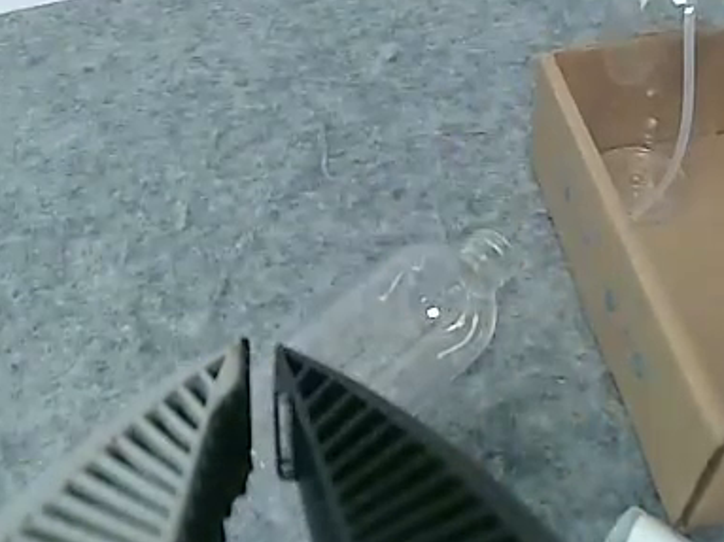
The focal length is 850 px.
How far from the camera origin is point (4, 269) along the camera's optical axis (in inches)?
11.46

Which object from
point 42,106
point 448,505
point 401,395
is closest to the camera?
point 448,505

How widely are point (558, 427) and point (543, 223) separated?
72 millimetres

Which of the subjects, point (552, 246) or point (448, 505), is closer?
point (448, 505)

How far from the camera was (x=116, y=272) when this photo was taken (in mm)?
285

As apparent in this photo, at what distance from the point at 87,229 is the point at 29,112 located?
73 millimetres

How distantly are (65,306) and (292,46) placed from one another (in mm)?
142

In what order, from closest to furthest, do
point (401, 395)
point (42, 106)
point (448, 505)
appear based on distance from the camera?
point (448, 505) → point (401, 395) → point (42, 106)

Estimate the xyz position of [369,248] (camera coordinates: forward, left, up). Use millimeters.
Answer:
(282, -2, 8)

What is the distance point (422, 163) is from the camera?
301 millimetres

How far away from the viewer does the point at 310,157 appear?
308mm

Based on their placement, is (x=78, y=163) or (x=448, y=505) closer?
(x=448, y=505)

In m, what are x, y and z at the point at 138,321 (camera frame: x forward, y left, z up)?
(0.273, 0.072, -0.016)

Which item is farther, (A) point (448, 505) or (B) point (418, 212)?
(B) point (418, 212)

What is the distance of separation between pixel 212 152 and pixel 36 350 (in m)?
0.094

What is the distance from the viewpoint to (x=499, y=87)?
0.321m

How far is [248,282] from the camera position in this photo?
0.913ft

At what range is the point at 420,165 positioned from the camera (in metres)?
0.301

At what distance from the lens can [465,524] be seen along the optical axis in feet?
0.311

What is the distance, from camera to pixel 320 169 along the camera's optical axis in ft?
0.997

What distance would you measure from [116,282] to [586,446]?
0.157 metres

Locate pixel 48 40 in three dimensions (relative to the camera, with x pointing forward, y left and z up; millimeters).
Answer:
(363, 136, 100)

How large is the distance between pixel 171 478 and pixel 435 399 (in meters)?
0.155
